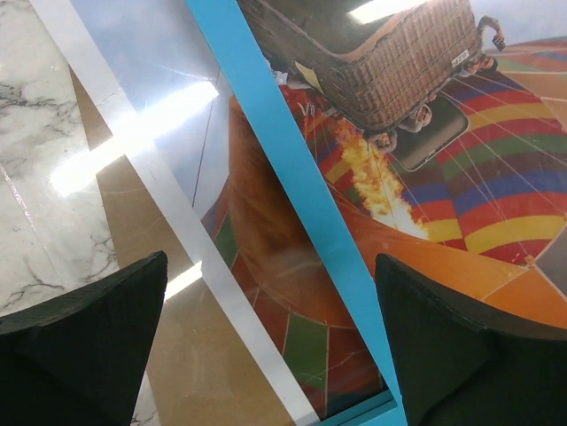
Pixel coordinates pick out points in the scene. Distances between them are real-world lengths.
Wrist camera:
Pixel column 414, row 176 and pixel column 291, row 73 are 8.8cm apart.
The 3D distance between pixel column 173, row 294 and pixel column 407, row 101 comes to 17.3cm.
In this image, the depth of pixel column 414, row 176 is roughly 19.7cm.
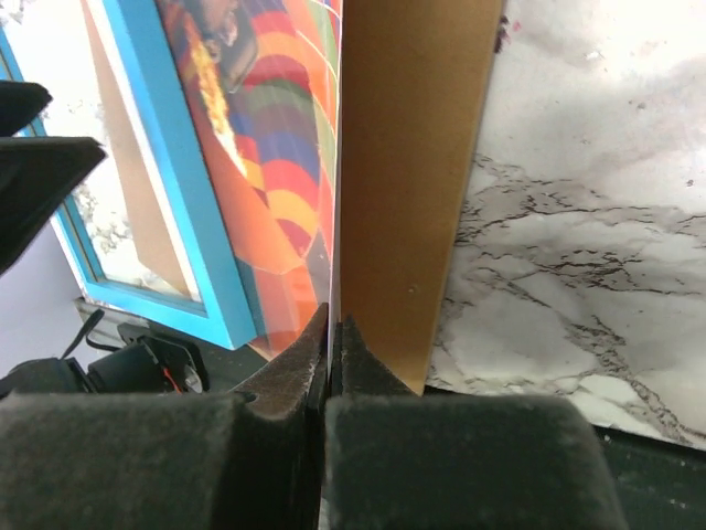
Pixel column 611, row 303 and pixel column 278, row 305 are 17.3cm apart.
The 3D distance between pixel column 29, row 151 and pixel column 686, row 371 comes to 26.7cm.
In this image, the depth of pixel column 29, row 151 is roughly 19.0cm.
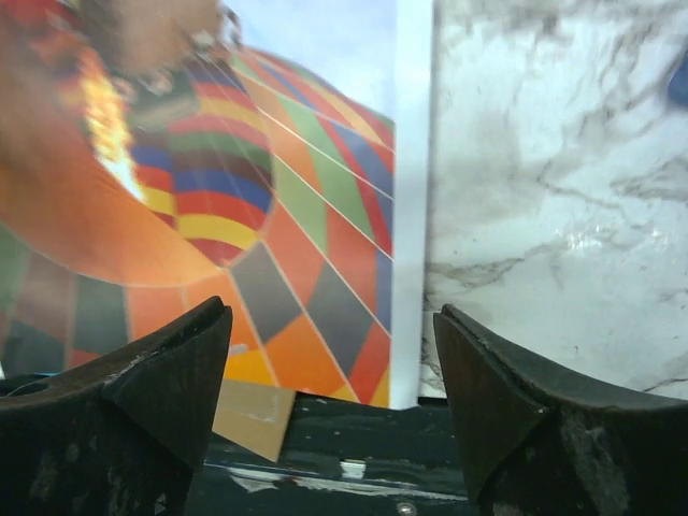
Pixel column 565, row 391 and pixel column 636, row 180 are 15.8cm apart.
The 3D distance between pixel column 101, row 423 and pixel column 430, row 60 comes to 19.4cm.
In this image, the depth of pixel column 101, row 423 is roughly 7.3cm.
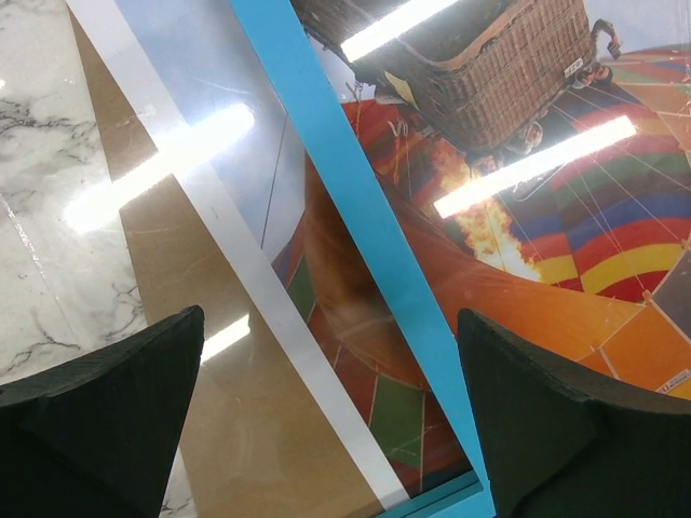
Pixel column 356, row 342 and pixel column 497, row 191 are 9.9cm apart.
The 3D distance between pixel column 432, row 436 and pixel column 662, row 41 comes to 22.0cm.
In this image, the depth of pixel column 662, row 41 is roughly 18.8cm.
